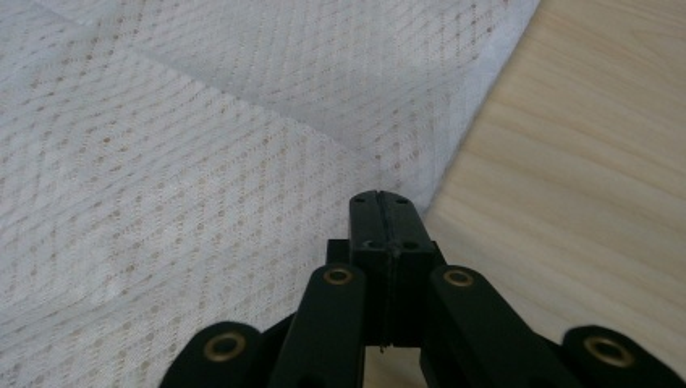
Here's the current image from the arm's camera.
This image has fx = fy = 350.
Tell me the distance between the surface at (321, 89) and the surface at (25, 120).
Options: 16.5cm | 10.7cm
10.7cm
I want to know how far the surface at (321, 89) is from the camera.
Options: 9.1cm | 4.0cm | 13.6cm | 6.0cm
13.6cm
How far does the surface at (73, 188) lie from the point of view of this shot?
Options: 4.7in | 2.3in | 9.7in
4.7in
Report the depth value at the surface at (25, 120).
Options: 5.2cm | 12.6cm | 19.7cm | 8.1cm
12.6cm
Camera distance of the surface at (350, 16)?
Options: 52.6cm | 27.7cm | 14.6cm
14.6cm
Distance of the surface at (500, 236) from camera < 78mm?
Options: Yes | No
No
